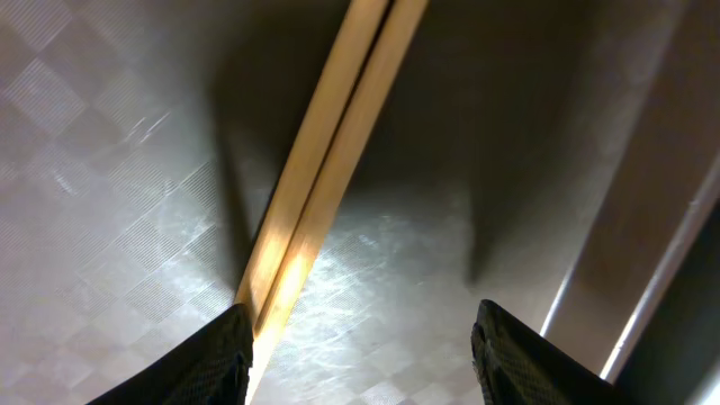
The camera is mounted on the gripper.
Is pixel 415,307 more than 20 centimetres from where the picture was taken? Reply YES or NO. NO.
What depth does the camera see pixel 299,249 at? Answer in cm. Approx. 9.4 centimetres.
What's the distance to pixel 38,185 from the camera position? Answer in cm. Approx. 8.8 centimetres.
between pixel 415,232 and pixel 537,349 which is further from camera Pixel 415,232.
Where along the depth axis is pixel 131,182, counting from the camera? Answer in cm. Approx. 9.0 centimetres.
